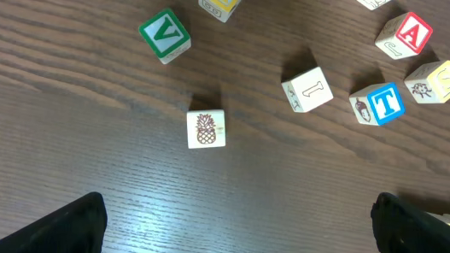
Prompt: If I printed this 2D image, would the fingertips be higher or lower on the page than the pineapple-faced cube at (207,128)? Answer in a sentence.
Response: The fingertips are lower in the 2D image.

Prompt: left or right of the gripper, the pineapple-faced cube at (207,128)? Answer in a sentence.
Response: I'm going with left.

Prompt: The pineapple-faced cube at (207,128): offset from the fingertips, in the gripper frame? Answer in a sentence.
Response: You'd move 0.023 m to the left, 0.039 m down and 0.124 m forward.

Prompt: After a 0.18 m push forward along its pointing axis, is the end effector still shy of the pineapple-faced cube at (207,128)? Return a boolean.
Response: false

